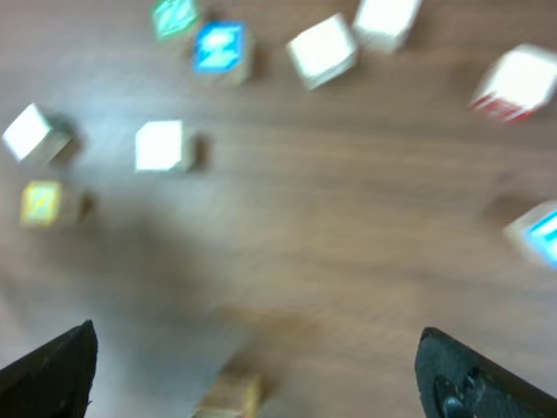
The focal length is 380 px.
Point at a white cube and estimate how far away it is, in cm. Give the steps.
Pixel: (323, 50)
Edges: (312, 28), (336, 75)
Span in pixels = √((336 - 312)² + (75 - 28)²) = 53 px
Real span ≈ 3.6 cm
Depth = focal length × real span / span in pixels = 380 × 3.6 / 53 = 25.8 cm
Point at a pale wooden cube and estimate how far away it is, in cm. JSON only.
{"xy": [36, 141], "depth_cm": 30.2}
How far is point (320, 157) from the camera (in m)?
0.28
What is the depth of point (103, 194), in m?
0.32
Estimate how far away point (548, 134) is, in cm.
25.4
